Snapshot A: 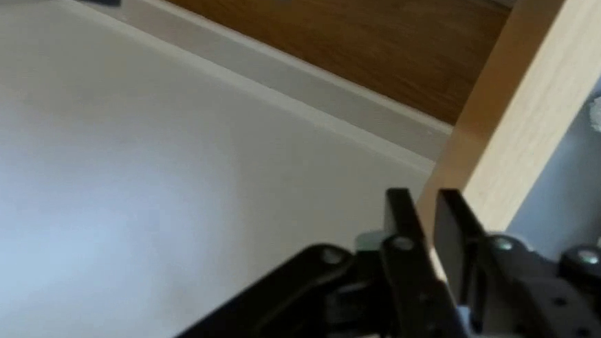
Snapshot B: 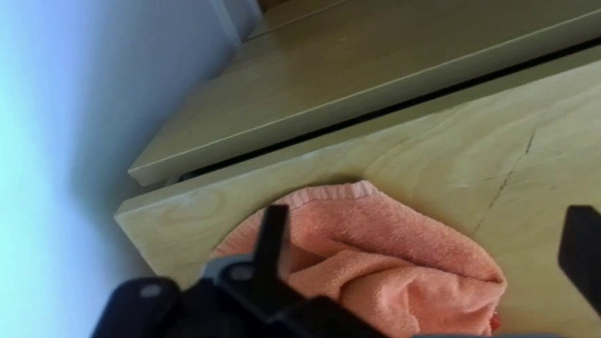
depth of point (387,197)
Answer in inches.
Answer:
Looks like 14.7 in.
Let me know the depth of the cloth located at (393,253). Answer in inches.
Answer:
15.4 in or so.
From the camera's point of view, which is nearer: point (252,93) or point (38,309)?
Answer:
Pretty sure it's point (38,309).
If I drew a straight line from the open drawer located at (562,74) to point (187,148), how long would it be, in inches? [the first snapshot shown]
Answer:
That's roughly 20.3 in.
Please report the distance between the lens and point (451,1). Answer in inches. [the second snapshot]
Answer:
Point (451,1) sits about 19.6 in away.
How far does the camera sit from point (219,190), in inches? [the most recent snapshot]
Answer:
Approximately 15.4 in.
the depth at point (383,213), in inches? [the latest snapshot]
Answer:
Depth: 14.8 in.
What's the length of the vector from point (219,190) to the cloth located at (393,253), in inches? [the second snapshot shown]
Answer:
approx 5.7 in
